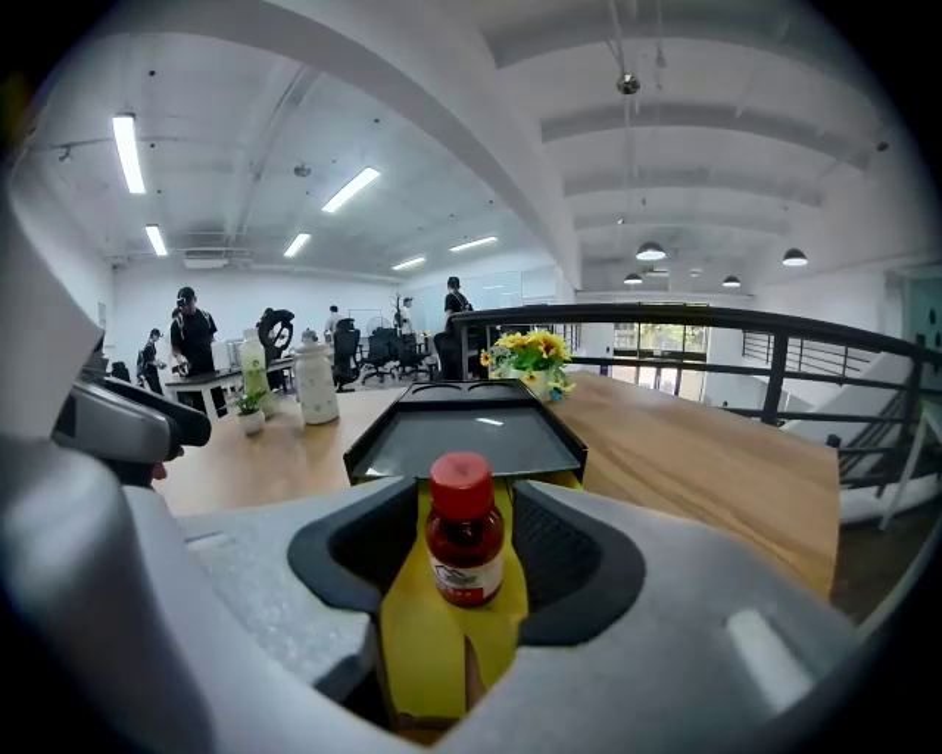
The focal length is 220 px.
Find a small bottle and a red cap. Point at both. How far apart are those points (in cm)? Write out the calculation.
Small bottle: at (464, 533), depth ≈ 9.2 cm
Red cap: at (458, 474), depth ≈ 9.8 cm
Offset in the image plane ≈ 2.9 cm
Depth offset = 9.8 - 9.2 = 0.6 cm
Total distance = sqrt(offset in the image plane^2 + depth offset^2) = sqrt(2.9^2 + 0.6^2) = 3.0 cm
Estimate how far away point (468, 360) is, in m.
1.338
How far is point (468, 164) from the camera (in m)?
1.253
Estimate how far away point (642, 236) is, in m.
3.831
